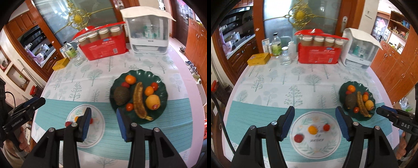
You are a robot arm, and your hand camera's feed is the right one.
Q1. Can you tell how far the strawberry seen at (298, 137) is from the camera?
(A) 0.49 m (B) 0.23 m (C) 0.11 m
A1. (B)

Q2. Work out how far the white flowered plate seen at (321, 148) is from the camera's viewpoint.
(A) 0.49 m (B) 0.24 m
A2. (B)

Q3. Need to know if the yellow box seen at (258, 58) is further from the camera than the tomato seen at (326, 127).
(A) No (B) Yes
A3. (B)

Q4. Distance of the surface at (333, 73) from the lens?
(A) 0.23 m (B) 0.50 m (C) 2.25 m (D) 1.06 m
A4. (B)

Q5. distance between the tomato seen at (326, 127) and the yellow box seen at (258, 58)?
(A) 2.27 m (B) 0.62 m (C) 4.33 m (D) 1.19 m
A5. (B)

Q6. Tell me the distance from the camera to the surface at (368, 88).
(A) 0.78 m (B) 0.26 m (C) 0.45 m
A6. (C)

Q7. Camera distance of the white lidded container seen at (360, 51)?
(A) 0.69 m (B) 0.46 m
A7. (B)

